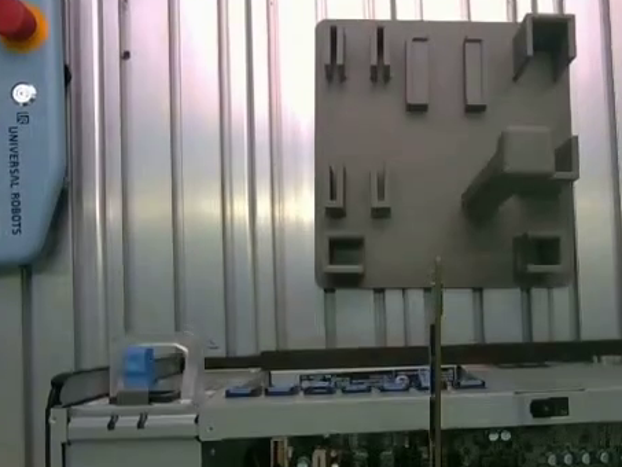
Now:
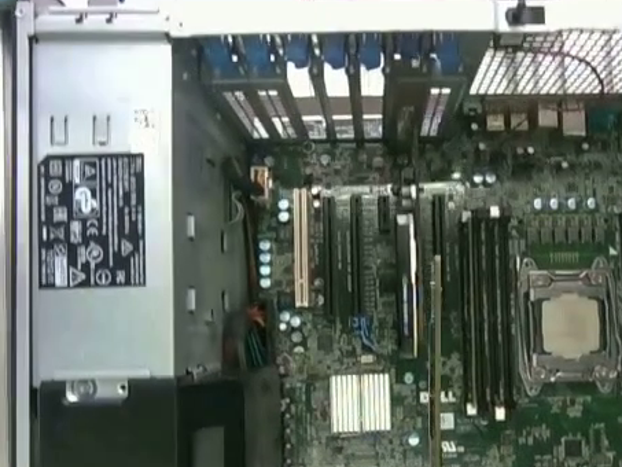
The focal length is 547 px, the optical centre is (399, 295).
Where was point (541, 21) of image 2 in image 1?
[565, 412]
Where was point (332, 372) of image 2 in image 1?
out of view
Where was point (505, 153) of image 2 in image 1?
hidden
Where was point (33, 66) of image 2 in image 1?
out of view
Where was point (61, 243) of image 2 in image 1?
out of view
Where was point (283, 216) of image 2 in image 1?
out of view
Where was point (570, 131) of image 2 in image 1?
hidden
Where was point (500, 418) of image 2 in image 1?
out of view
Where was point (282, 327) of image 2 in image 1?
out of view
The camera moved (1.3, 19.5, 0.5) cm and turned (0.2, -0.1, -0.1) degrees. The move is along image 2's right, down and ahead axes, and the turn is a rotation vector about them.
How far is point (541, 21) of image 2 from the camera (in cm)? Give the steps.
In image 1: (565, 412)
Lens distortion: small
Corrected for the turn = (565, 412) rotated by (-0.2, 0.1, 0.1) degrees = (566, 414)
Parallax in y = 414 − 21 = 393 px
Pixels from centre = 414 − 295 = 119 px
Depth = (focal length × move down − pixels from centre × move ahead) / parallax = (547 × 19.5 − 119 × 0.5) / 393 = (10666.5 − 59.5) / 393 = 10607 / 393 = 27.0 cm
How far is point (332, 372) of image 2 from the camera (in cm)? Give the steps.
In image 1: out of view, so can't triangulate
Depth ≈ 40.4 cm
